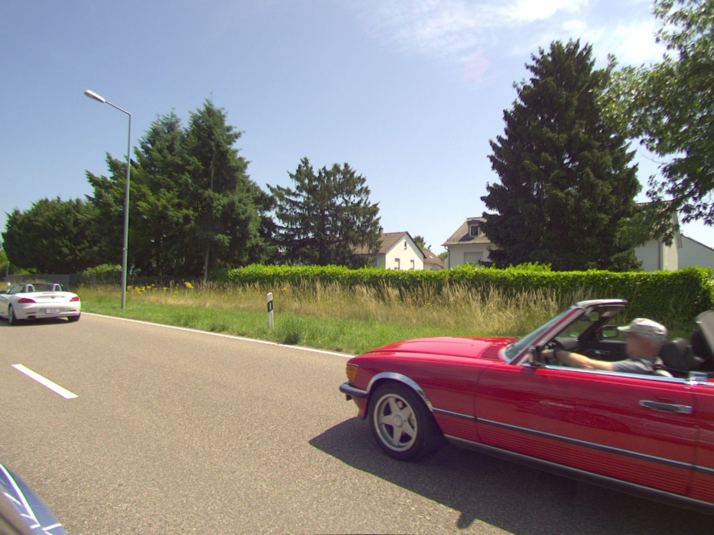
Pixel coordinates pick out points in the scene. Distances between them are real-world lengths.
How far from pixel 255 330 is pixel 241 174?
2642cm

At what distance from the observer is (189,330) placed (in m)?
12.1

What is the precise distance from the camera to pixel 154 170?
1553 inches

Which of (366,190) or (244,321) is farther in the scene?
(366,190)

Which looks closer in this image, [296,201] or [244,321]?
[244,321]

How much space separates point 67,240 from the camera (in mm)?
52151

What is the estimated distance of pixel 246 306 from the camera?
59.4ft

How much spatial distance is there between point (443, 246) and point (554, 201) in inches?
1134

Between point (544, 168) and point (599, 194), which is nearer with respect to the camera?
point (599, 194)

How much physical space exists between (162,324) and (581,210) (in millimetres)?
19127

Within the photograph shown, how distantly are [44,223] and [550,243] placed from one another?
54.9 metres

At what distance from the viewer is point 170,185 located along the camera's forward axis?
109ft

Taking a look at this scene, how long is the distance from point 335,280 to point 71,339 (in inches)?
608

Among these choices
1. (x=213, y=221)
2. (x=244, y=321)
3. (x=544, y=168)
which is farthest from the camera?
(x=213, y=221)

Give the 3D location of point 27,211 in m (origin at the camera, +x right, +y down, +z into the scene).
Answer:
(-43.63, -7.30, 60.30)

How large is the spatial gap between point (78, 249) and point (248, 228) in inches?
1281

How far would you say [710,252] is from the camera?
5604 centimetres

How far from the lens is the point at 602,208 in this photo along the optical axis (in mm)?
22817

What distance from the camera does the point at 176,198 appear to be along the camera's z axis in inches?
1271

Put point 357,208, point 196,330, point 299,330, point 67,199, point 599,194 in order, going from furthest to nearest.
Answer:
1. point 67,199
2. point 357,208
3. point 599,194
4. point 196,330
5. point 299,330

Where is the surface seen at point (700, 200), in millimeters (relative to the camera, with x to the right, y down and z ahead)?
(8207, -1553, 10399)

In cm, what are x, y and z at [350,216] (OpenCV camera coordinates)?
(-64, -562, 5072)

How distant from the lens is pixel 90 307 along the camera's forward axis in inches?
528
